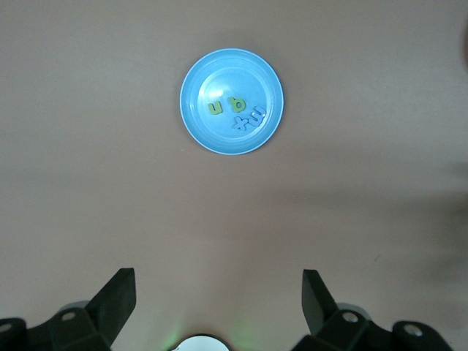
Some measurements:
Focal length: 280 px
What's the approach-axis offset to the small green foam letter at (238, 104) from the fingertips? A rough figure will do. about 16 in
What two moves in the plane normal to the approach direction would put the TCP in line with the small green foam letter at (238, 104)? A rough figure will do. right 1 in and up 7 in
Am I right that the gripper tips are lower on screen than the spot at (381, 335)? no
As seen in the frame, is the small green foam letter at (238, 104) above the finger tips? yes
